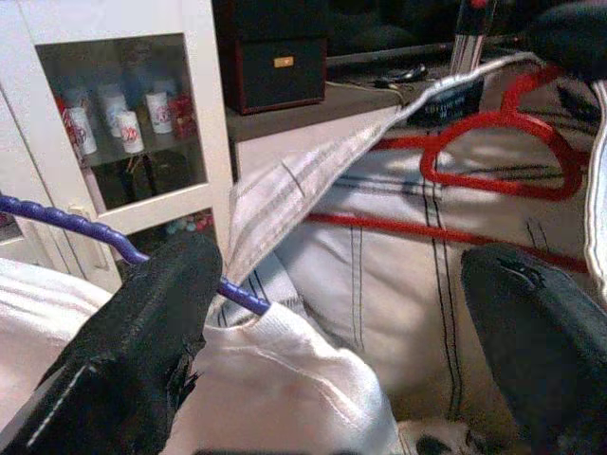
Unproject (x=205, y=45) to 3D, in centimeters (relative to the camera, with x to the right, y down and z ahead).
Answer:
(-18.6, -34.9, 71.8)

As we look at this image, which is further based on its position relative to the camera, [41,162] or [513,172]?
[41,162]

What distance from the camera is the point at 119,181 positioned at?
0.78 meters

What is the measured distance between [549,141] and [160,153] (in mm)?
776

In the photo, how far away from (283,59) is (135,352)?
2.965 ft

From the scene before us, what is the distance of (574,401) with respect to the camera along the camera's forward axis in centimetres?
6.1

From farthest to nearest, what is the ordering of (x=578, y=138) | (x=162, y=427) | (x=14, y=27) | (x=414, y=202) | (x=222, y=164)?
(x=222, y=164) → (x=14, y=27) → (x=414, y=202) → (x=578, y=138) → (x=162, y=427)

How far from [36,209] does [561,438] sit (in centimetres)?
14.1

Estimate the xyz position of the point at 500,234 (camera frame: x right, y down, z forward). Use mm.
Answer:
(96, 2, 188)

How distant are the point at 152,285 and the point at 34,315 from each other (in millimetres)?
118

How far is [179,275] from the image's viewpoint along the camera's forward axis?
0.08 meters

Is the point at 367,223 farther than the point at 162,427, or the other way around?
the point at 367,223

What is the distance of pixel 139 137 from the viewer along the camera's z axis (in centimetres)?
76.6

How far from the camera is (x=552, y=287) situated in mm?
71

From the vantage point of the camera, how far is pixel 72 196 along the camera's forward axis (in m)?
0.70

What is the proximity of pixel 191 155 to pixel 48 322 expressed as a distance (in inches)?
28.31

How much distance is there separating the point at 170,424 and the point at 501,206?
0.584ft

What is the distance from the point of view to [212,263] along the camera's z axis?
0.312 feet

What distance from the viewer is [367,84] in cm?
110.5

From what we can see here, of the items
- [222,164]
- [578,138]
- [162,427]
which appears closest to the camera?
[162,427]

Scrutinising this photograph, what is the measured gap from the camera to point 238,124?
857 mm

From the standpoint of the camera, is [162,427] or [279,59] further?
[279,59]

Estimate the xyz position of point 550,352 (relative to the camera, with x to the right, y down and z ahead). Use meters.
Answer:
(0.043, 0.021, 0.066)
